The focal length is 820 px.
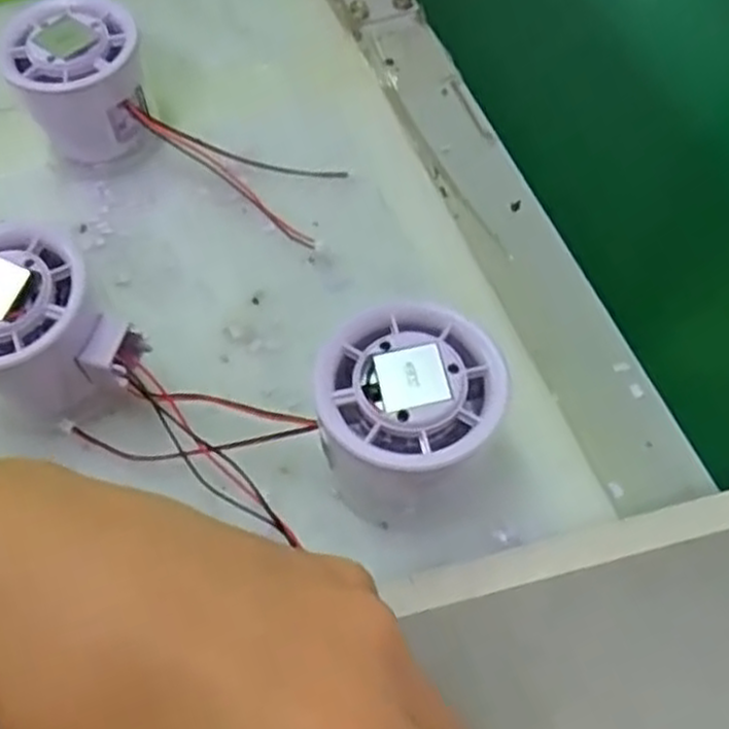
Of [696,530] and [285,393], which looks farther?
[285,393]

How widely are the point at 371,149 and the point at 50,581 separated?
0.262 m

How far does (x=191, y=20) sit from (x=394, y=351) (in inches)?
9.84

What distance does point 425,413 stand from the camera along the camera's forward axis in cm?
24.0

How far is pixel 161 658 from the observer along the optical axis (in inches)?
5.90

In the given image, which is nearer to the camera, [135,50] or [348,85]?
[135,50]

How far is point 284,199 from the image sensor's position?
13.88 inches

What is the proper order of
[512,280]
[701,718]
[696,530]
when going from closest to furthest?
[701,718] → [696,530] → [512,280]

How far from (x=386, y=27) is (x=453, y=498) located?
0.262 m

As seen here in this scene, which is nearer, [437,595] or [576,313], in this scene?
[437,595]

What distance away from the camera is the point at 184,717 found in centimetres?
14.9

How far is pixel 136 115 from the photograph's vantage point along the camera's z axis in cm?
34.2

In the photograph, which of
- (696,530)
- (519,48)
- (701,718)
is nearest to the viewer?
(701,718)

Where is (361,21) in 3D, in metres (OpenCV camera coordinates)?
(-0.002, -0.176, 0.422)

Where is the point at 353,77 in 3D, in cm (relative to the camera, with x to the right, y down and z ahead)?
(-0.6, -13.7, 39.3)

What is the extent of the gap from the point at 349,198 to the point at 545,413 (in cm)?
13.0

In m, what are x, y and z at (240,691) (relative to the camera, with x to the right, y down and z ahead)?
(-0.023, 0.060, 0.150)

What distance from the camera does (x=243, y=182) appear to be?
35.8cm

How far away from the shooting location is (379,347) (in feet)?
0.822

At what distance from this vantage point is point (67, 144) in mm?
348

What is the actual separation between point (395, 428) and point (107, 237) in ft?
0.569

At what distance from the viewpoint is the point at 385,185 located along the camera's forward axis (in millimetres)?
362

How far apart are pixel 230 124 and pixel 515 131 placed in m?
0.978
